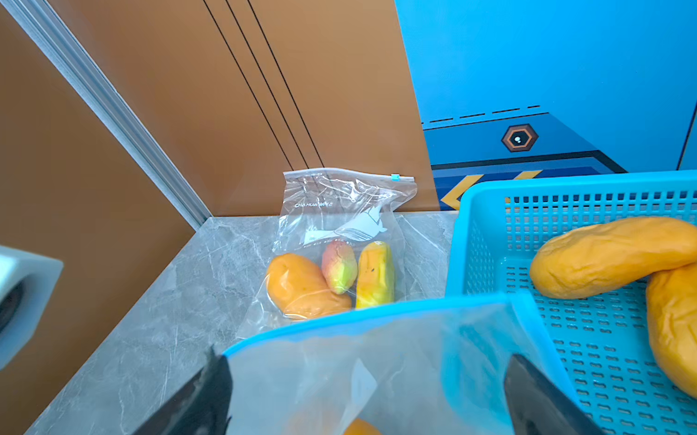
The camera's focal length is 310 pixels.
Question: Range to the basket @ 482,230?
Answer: 39.3 centimeters

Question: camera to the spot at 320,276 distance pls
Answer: 46.9 centimeters

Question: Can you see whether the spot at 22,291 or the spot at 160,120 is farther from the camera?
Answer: The spot at 160,120

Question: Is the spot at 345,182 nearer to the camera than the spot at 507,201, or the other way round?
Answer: The spot at 507,201

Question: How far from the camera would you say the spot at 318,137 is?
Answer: 55.2 centimeters

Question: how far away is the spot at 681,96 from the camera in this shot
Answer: 33.0 centimeters

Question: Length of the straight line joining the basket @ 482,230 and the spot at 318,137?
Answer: 31.4 centimeters

